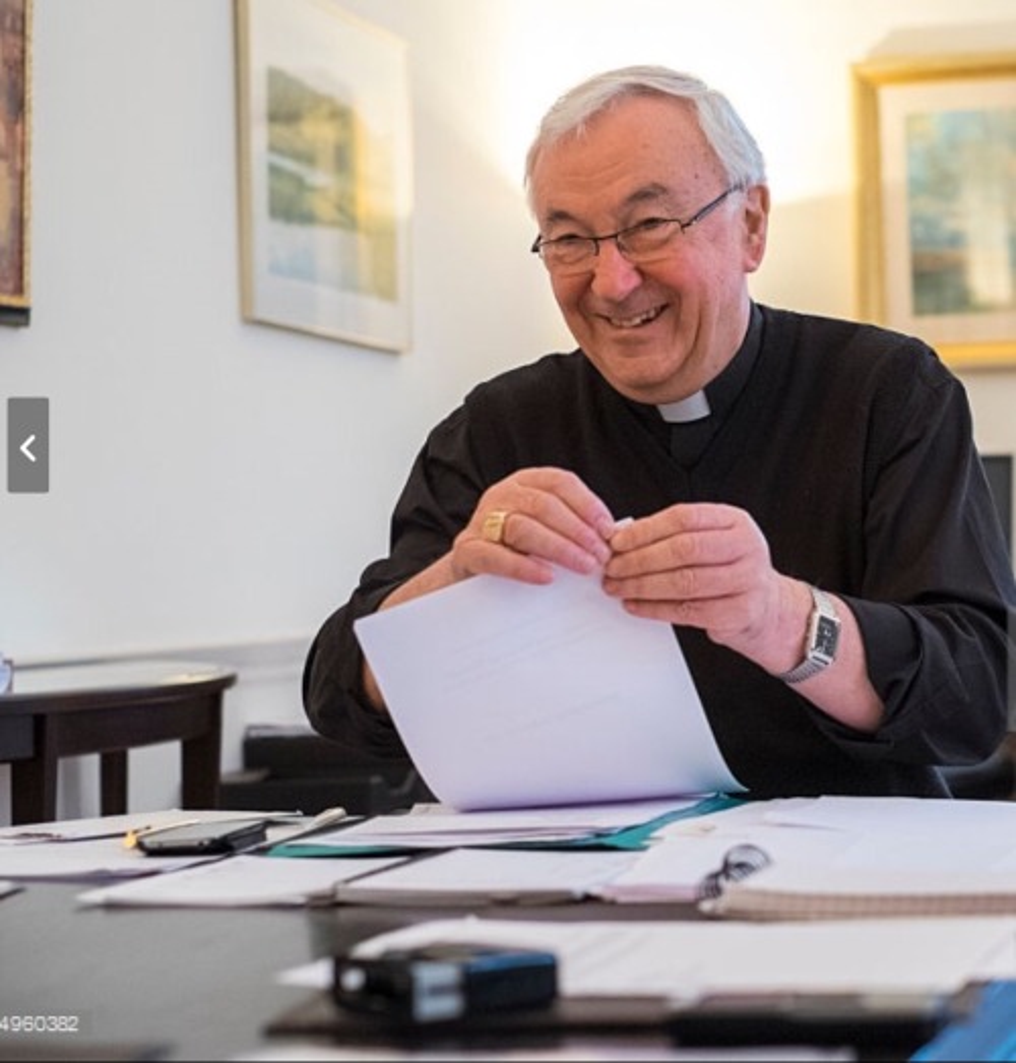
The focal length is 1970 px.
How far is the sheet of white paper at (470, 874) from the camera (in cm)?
133.4
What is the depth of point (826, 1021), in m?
0.838
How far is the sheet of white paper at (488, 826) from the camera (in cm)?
162.7
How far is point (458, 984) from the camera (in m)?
0.900
